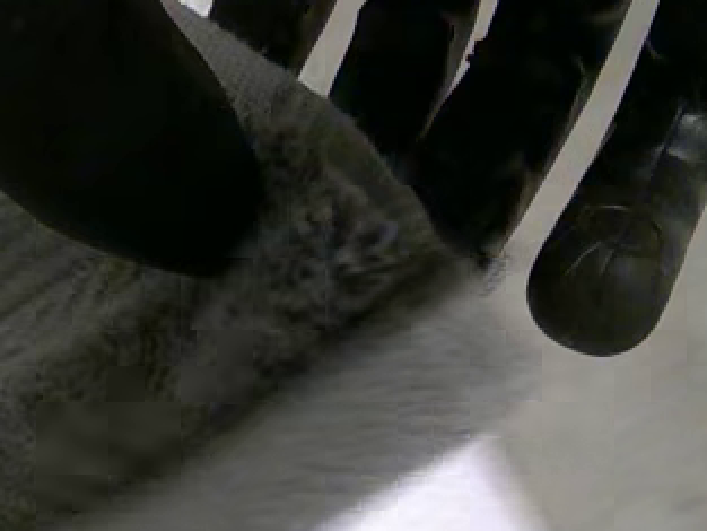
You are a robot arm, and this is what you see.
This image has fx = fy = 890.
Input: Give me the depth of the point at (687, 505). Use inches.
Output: About 22.6 inches from the camera.
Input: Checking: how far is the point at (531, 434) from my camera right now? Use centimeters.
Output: Looks like 61.9 centimeters.
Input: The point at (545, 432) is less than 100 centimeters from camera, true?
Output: yep
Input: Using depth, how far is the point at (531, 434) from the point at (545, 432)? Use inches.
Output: Approximately 0.4 inches.
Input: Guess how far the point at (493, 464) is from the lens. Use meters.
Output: It's 0.626 meters away.
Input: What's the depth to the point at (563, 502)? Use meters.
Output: Depth: 0.613 meters.
